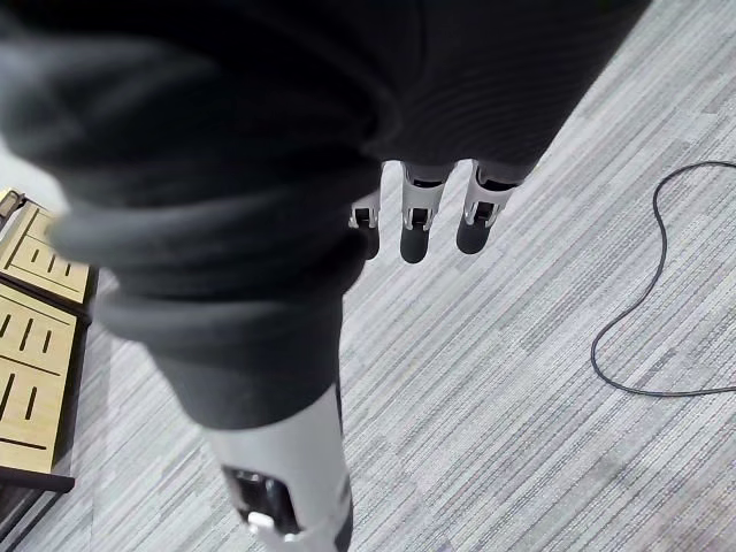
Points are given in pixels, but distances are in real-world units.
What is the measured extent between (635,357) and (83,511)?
5.149 ft

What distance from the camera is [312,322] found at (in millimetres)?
63

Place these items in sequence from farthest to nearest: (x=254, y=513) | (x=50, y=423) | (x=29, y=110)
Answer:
(x=50, y=423) > (x=254, y=513) > (x=29, y=110)

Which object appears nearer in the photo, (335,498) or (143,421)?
(335,498)

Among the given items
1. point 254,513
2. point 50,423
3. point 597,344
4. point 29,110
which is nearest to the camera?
point 29,110

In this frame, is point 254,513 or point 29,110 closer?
point 29,110

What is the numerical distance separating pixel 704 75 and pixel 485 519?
1063 mm

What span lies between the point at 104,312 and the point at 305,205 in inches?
1.54

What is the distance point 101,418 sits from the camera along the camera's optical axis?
134.8 cm

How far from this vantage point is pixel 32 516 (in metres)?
1.232

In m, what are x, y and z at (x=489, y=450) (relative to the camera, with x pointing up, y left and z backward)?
(-0.283, -0.232, -0.620)

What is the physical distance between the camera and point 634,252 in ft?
2.193

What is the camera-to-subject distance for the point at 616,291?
64.9 centimetres

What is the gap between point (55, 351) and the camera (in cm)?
159.7

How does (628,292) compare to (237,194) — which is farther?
(628,292)

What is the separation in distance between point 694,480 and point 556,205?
55.9 centimetres

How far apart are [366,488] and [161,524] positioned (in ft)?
1.995

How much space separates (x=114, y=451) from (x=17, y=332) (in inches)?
32.95

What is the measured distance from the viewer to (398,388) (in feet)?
2.484

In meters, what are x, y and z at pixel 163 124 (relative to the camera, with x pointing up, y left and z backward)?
(0.021, 0.025, -0.044)

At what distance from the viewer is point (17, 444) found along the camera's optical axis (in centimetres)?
118.4

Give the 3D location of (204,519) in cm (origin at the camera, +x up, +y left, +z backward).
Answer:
(-54.4, 36.9, -83.2)

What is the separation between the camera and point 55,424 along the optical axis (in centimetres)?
133.4
